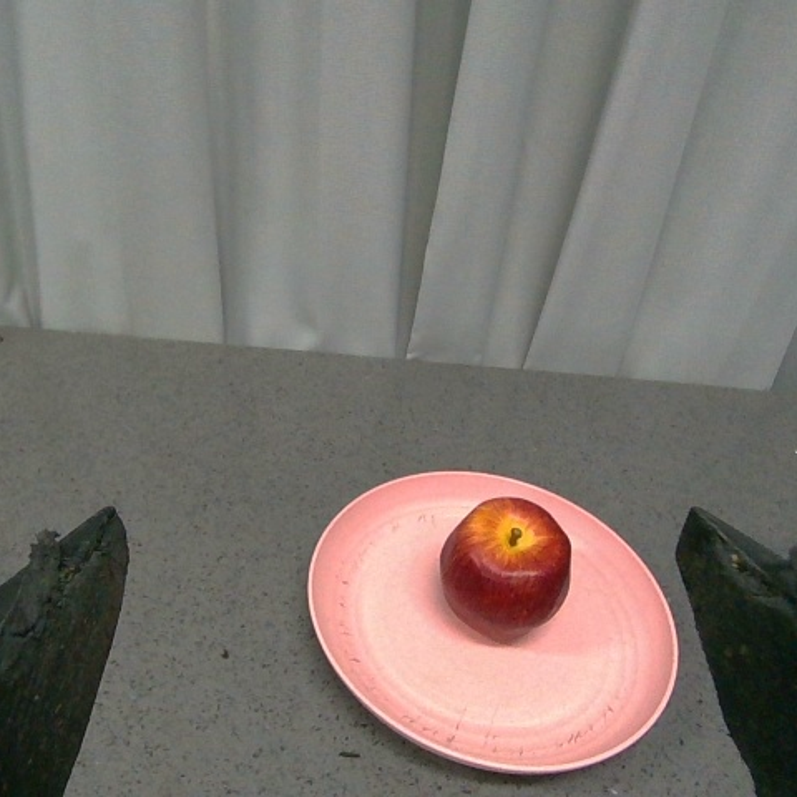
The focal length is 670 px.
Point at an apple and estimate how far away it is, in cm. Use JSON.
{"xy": [507, 555], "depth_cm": 38.3}
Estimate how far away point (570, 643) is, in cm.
41.4
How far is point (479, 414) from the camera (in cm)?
64.3
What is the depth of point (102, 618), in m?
0.089
